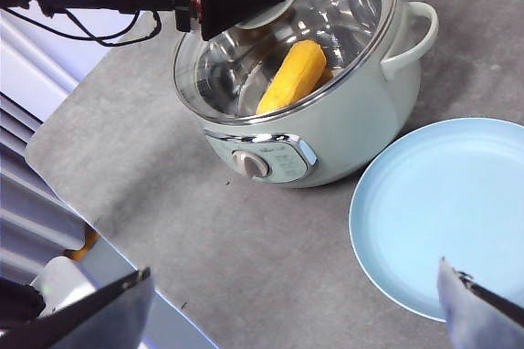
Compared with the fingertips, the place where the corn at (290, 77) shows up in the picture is higher.
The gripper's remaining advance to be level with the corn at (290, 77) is 34.8 cm.
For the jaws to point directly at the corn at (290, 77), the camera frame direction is up.
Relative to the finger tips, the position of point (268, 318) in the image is lower.
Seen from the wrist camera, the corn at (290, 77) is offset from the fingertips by 0.9 cm to the left.
